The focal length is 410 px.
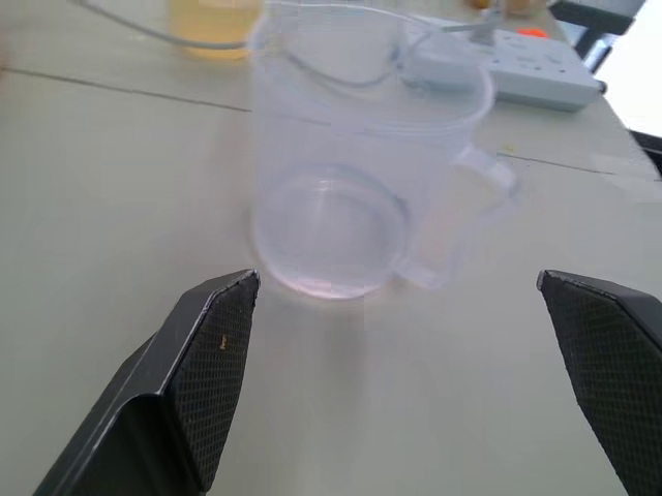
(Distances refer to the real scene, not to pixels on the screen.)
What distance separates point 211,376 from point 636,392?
70 millimetres

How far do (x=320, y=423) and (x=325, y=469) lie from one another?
1.7 cm

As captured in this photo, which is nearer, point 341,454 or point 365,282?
point 341,454

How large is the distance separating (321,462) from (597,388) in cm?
10.4

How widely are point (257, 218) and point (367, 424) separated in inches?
4.69

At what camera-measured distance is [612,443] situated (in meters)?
0.070

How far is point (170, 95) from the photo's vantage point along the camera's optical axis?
0.274 m

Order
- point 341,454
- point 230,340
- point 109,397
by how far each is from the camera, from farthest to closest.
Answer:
point 341,454
point 230,340
point 109,397

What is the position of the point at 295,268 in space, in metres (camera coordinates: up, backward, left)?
(-0.011, -0.210, 0.016)

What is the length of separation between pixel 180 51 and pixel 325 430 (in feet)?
0.932

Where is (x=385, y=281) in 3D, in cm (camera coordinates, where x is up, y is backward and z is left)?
(-1.8, -21.5, -3.1)

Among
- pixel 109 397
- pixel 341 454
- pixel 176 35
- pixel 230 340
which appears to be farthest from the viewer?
pixel 176 35

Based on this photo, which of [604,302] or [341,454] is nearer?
[604,302]

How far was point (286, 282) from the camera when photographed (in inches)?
8.04

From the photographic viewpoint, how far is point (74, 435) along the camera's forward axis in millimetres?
52

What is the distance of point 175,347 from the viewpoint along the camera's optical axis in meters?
0.062

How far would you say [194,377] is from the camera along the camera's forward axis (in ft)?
0.207

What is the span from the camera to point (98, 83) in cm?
26.9

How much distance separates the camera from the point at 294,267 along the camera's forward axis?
21.0cm

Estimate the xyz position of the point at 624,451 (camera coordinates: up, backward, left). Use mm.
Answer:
(-34, -67, -50)

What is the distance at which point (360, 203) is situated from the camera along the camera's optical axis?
0.786 feet

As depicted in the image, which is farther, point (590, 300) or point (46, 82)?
point (46, 82)

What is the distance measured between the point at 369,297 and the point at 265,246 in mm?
60
